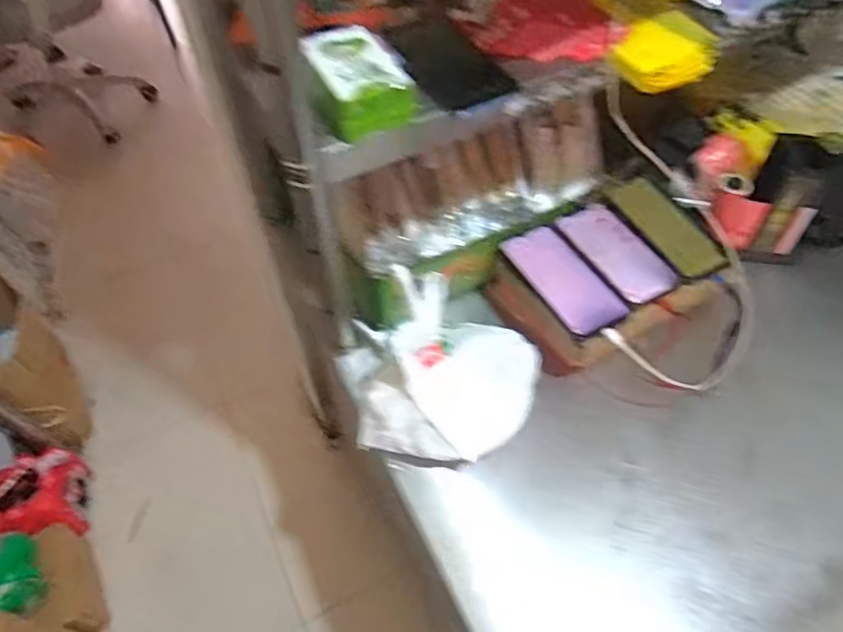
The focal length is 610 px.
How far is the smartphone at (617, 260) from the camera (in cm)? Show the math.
Opposite edges: (578, 211), (660, 296)
True size parallel to the image plane ~ 13.8 cm
Apparent size = sqrt((660 - 578)**2 + (296 - 211)**2) = 118 px
Depth = focal length * true size / apparent size = 610 * 13.8 / 118 = 71.3 cm
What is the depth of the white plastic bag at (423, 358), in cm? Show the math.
Opposite edges: (336, 363), (540, 363)
True size parallel to the image plane ~ 21.4 cm
Apparent size = 540 - 336 = 204 px
Depth = focal length * true size / apparent size = 610 * 21.4 / 204 = 64.0 cm
